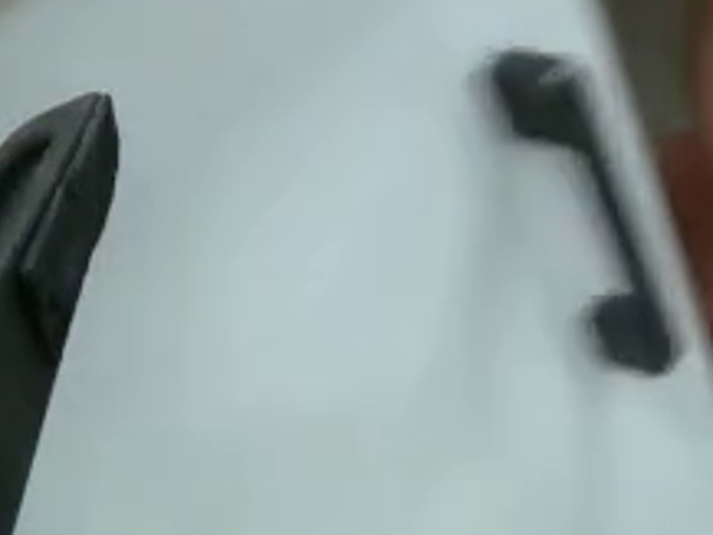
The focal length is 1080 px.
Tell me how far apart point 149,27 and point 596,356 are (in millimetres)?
165

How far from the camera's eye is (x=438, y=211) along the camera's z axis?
0.780ft

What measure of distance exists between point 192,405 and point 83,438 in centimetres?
2.1

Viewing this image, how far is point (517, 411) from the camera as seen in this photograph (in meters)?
0.272

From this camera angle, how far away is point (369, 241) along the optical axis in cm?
22.5

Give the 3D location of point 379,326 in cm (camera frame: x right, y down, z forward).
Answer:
(0.6, 1.3, 23.2)

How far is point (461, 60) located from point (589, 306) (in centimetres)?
8.6

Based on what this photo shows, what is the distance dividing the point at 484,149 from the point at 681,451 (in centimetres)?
14.7

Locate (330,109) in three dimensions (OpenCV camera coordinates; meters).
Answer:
(-0.004, -0.030, 0.210)

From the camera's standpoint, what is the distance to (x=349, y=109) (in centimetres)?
21.4

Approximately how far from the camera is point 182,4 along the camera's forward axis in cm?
18.1

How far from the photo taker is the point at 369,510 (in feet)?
0.790

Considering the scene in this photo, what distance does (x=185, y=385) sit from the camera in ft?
0.658

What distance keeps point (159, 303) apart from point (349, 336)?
0.048 meters

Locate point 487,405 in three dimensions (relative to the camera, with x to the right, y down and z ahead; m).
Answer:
(0.033, 0.033, 0.263)

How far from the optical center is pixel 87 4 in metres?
0.169

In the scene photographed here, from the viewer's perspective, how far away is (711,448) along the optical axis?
1.167 ft
